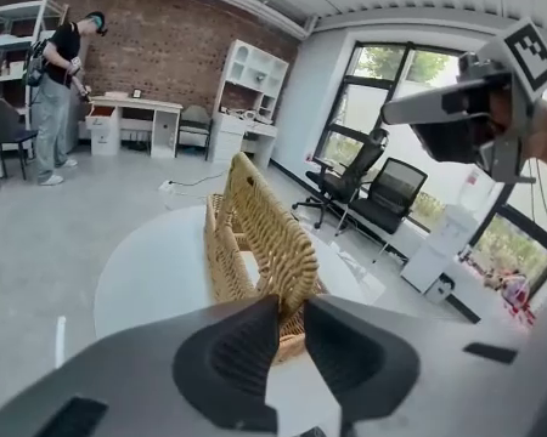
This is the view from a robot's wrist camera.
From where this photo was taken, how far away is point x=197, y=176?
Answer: 2.13 m
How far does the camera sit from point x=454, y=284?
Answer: 1.22 m
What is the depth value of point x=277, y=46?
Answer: 2.44 m
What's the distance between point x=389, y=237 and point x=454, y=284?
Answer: 0.84 m
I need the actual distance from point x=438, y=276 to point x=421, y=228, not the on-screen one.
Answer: 0.68 m
